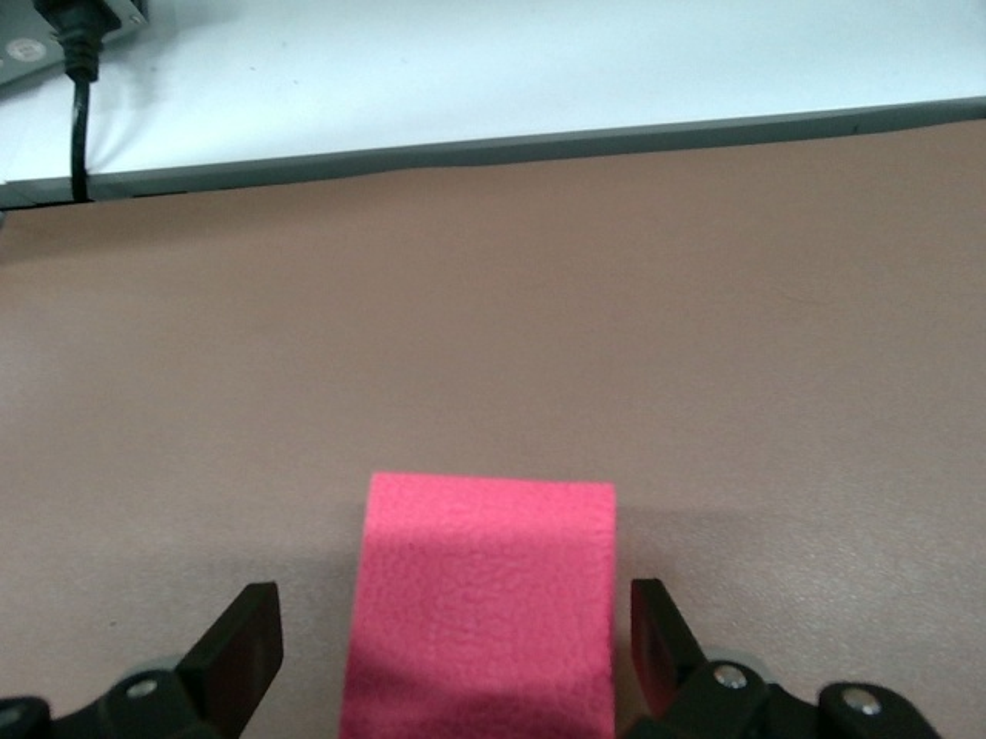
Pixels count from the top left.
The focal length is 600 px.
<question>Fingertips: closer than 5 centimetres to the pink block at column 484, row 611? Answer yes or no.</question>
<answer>yes</answer>
